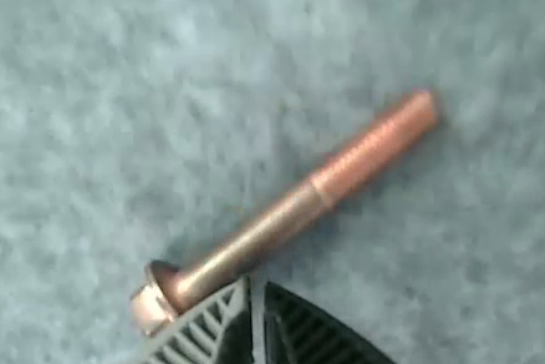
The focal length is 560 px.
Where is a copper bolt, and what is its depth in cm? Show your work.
Position in the image: (172, 291)
Endpoints: (133, 311), (435, 105)
Span in the image = √((435 − 133)² + (311 − 105)²) = 366 px
Actual span ≈ 8.0 cm
Depth = focal length × actual span ÷ span in the image = 560 × 8.0 ÷ 366 = 12.2 cm
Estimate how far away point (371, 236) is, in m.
0.129
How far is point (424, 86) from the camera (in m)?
0.122
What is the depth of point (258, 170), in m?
0.127
